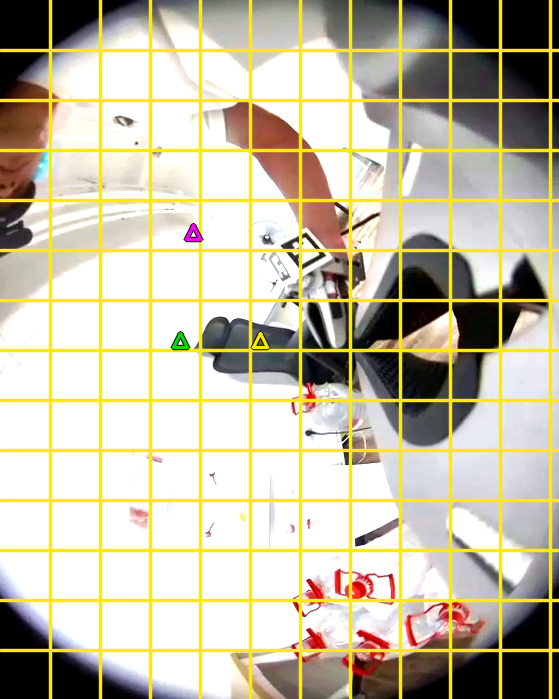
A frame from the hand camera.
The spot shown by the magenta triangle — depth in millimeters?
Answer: 2337 mm.
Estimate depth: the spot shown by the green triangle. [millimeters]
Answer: 942 mm.
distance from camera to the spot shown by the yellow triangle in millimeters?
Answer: 1057 mm.
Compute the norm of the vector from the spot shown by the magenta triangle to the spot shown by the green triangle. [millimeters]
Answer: 2600 mm.
